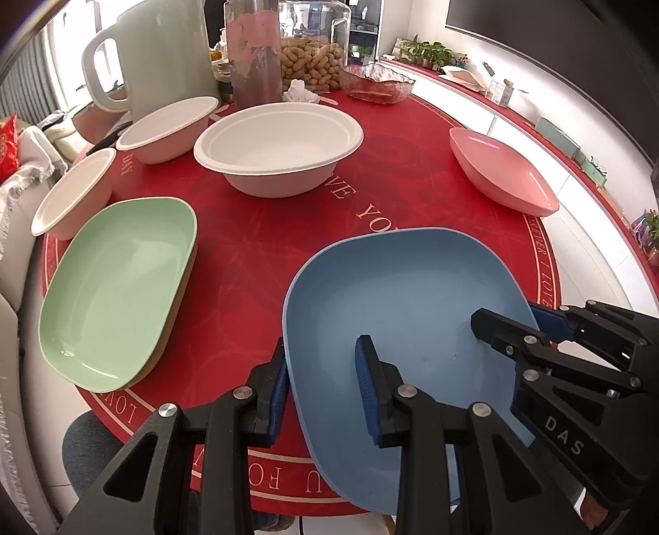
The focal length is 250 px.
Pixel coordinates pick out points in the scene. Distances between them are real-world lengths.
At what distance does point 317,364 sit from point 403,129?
0.304m

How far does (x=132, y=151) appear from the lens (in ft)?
0.590

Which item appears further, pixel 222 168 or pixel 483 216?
pixel 483 216

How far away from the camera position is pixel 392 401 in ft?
0.246

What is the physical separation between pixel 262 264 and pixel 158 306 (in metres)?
0.074

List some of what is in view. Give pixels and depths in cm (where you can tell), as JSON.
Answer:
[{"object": "pale green kettle", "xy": [165, 54]}, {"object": "tall cup", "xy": [253, 50]}, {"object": "large white bowl", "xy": [276, 144], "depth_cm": 21.1}, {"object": "pink plate", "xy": [503, 173], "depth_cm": 23.7}, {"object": "round red table", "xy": [255, 247], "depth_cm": 16.3}, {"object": "blue plate", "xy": [404, 296], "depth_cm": 14.1}]

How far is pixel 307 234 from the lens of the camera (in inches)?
6.69

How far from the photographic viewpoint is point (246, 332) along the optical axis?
133 millimetres

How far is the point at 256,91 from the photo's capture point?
242mm

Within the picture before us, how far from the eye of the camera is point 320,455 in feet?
0.301

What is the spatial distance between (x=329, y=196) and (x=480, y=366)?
0.531ft

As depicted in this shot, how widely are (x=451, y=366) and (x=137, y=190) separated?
1.034ft

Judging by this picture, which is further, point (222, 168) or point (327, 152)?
point (327, 152)

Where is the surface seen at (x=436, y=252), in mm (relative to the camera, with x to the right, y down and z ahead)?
(69, -17, 144)

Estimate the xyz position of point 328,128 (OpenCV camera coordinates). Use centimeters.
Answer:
(0.4, -13.6, 19.5)

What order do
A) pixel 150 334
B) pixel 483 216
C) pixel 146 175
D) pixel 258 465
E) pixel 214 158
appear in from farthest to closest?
pixel 146 175 → pixel 483 216 → pixel 214 158 → pixel 150 334 → pixel 258 465

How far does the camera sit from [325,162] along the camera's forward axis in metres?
0.142

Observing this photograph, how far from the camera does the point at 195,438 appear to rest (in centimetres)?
6.3
